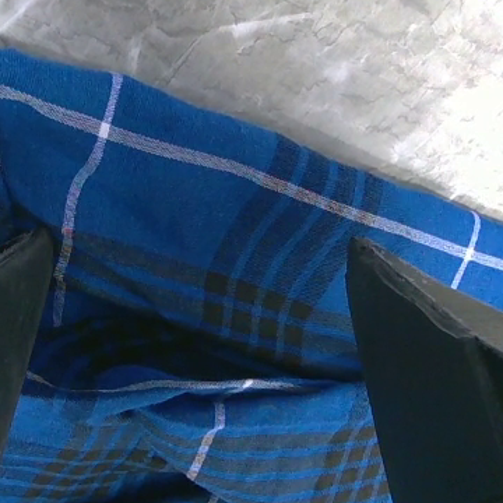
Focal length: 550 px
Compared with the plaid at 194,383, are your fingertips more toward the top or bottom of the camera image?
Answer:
top
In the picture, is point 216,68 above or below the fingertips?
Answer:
above
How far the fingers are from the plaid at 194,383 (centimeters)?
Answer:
4.2
